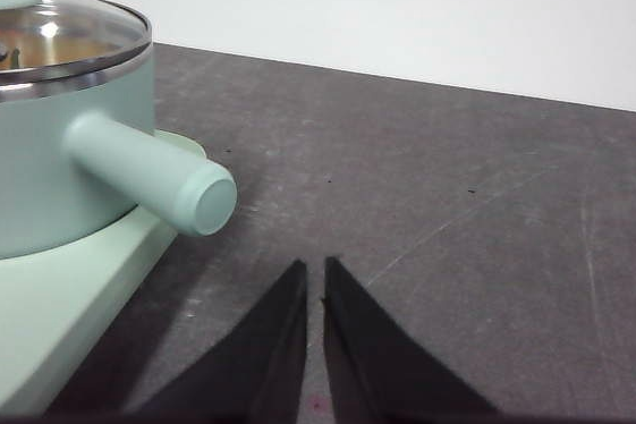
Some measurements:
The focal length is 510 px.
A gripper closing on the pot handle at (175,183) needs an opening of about 0.028m.
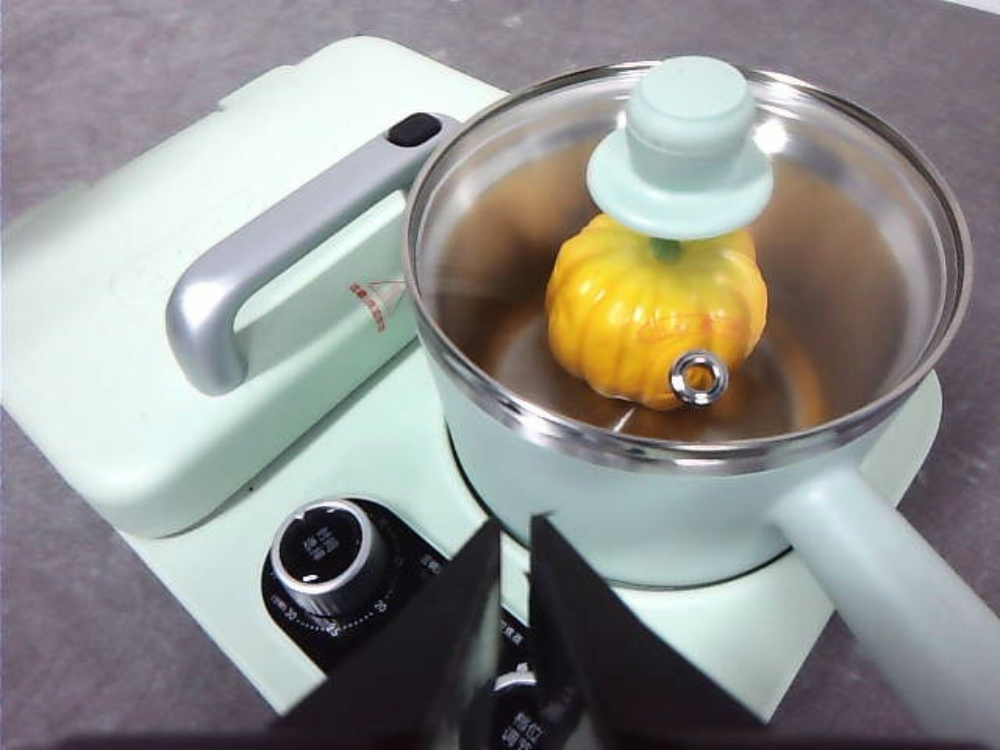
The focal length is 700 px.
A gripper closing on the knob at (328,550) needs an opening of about 0.038m.
